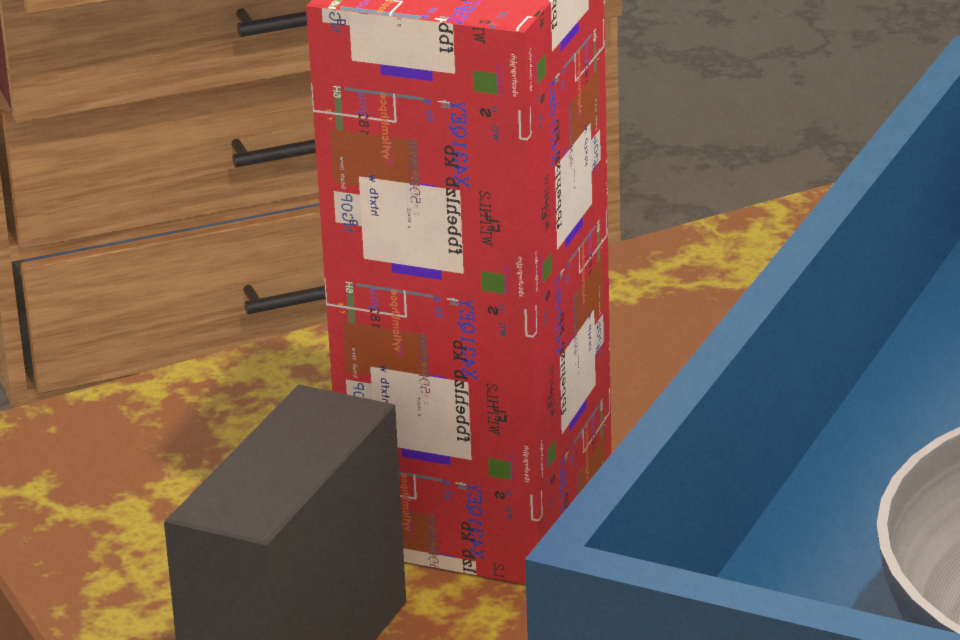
> distance camera the box at pixel <469, 256>
In centimeters, please.
89.7
> Compare the depth of point <677, 59> and point <548, 438>; which is closer to the camera?
point <548, 438>
> What's the z-distance of point <900, 202> from the camera? In centimeters, please.
105.3
